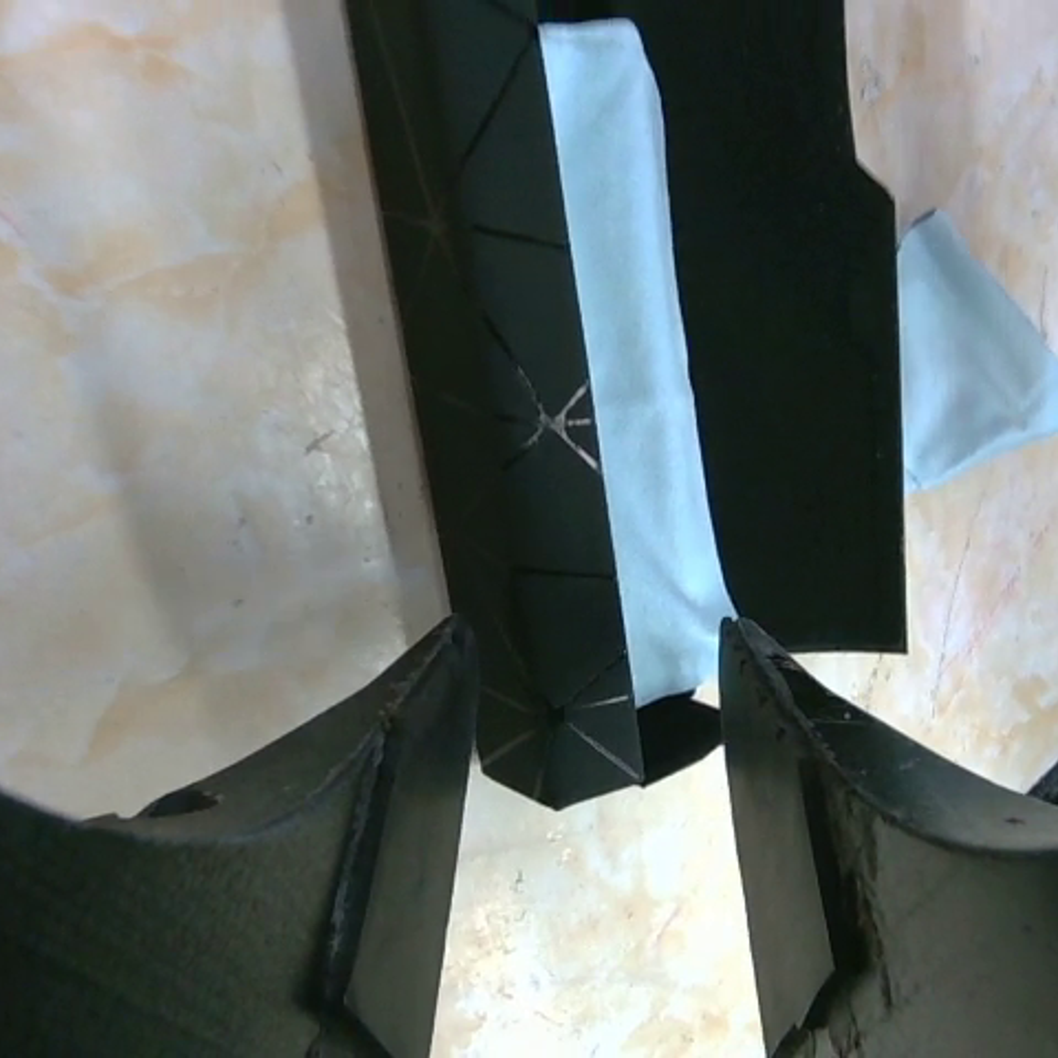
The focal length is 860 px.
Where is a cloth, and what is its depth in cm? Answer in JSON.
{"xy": [986, 386], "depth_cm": 26.2}
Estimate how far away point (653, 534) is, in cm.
18.7
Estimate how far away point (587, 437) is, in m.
0.148
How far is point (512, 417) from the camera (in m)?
0.142
